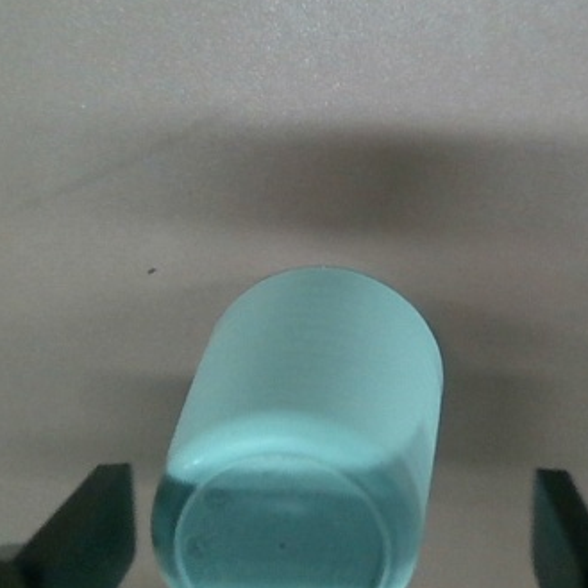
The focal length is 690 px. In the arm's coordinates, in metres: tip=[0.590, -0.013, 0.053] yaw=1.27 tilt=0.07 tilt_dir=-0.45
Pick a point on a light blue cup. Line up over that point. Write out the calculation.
Light blue cup: pixel (288, 510)
Going straight down, the gripper lands at: (341, 486)
Error right in the picture ~ -0.008 m
Error up in the picture ~ 0.010 m (measured parallel to the ground, though from here the point appears below the landing spot)
Picture right, in the arm's axes = (cos(yaw), sin(yaw)) = (cos(1.27), sin(1.27)) = (0.296, 0.955)
Picture up, in the arm's axes = (-sin(yaw), cos(yaw)) = (-0.955, 0.296)
Move = error right * picture right + error up * picture up = -0.008 * (0.296, 0.955) + 0.010 * (-0.955, 0.296) = (-0.012, -0.005) m
Goal = tip + move = (0.590, -0.013) + (-0.012, -0.005) = (0.578, -0.018) m
Length of the move = sqrt((-0.012)**2 + (-0.005)**2) = 0.013 m
Lined up before moving (within 0.02 m)? 0.013 < 0.02, so yes
